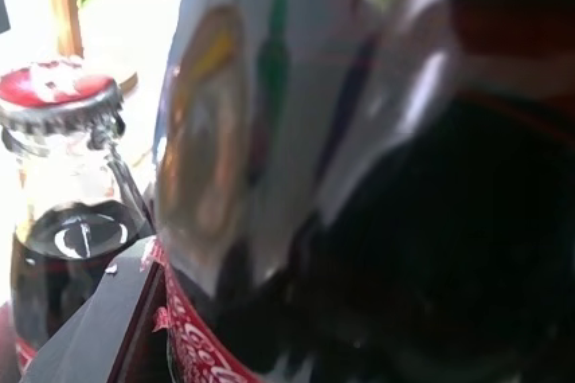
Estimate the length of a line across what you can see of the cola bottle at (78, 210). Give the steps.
True size ~ 3.4 cm
Edges: (20, 216), (144, 205)
Size in pixels = sqrt((144 - 20)**2 + (216 - 205)**2) = 124 px
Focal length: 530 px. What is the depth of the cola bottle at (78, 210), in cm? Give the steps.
Depth = focal length * true size / size in pixels = 530 * 3.4 / 124 = 14.5 cm
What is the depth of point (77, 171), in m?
0.14
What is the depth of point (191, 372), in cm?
6.4
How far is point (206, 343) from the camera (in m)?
0.06
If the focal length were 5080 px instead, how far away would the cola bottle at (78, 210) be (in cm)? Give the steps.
Depth = focal length * true size / size in pixels = 5080 * 3.4 / 124 = 139.3 cm
